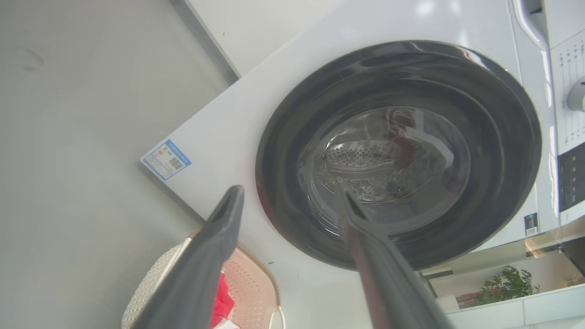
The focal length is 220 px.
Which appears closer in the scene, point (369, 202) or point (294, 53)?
point (294, 53)

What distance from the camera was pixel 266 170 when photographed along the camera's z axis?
1.333 feet

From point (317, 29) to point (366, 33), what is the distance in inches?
2.60

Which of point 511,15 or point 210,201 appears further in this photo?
point 210,201

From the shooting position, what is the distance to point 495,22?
27.3cm

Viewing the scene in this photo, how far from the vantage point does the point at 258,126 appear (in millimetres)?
389

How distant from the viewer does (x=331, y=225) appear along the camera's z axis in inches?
18.68

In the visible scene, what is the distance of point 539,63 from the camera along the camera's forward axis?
0.29m

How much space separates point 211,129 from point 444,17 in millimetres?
385

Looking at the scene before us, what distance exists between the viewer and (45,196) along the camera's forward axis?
0.34m

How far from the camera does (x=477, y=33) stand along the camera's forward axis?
11.01 inches

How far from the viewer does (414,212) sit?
45.2 centimetres

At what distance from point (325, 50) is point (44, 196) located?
0.49 meters

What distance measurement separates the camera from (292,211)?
0.45 metres

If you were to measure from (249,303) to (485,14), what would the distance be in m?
0.69

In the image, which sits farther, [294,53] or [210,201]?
[210,201]

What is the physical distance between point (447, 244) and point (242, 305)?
48.6cm

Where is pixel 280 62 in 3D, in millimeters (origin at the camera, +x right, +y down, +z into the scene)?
(-20, -171, 337)

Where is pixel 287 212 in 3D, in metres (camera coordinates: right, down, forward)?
(-0.012, 0.074, 0.446)

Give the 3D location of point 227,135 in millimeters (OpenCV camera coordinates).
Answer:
(-119, -72, 407)

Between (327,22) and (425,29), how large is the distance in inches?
5.05
